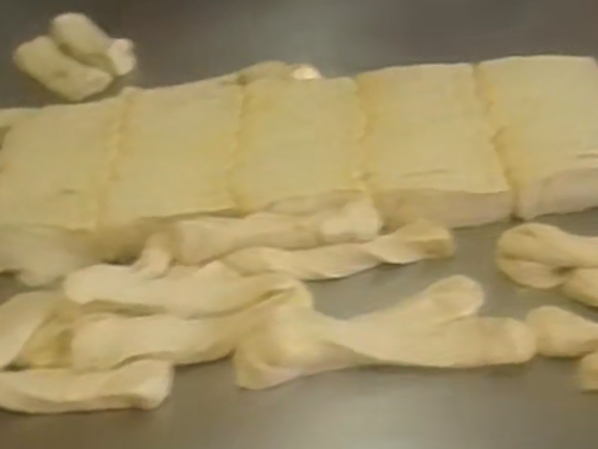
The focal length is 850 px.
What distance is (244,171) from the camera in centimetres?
68.1

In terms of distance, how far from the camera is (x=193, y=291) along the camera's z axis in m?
0.605

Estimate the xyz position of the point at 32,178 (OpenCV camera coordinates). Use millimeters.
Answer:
(-217, -37, 698)

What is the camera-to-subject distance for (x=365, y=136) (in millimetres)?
710

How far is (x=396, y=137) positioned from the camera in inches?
27.80

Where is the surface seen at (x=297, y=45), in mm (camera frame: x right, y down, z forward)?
(-3, -341, 1628)

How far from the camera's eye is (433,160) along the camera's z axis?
683 mm

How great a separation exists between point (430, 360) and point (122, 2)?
122.6cm

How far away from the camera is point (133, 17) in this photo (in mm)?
1603

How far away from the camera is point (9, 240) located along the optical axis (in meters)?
0.653

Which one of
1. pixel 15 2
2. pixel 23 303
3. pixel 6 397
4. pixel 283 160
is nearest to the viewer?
pixel 6 397

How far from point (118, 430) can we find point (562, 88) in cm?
45.9

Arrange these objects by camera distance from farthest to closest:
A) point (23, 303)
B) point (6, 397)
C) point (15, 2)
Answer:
1. point (15, 2)
2. point (23, 303)
3. point (6, 397)

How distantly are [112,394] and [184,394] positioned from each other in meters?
0.049

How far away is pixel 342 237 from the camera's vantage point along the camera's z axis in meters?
0.624

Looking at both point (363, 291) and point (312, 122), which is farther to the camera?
point (312, 122)

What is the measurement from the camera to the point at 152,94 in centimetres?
79.5

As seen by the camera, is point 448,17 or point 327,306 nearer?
point 327,306

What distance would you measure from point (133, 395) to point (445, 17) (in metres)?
1.149

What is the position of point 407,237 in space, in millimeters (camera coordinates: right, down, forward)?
(82, 10, 638)

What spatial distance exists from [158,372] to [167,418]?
0.113ft

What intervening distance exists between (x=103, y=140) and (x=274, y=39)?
0.952 metres

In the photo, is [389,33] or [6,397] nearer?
[6,397]
